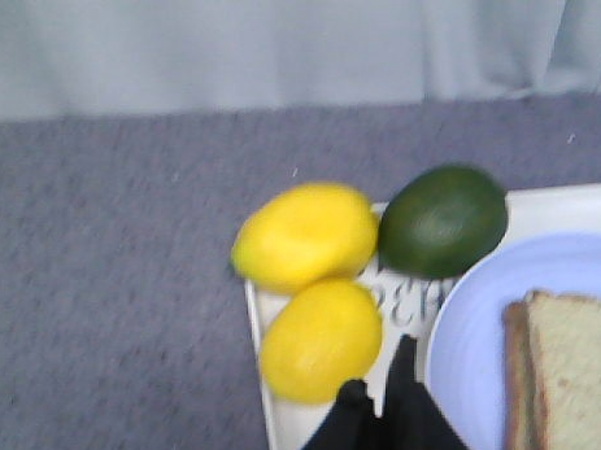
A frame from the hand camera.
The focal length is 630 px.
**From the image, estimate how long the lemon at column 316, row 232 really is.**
0.083 m.

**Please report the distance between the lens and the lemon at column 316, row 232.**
0.344 m.

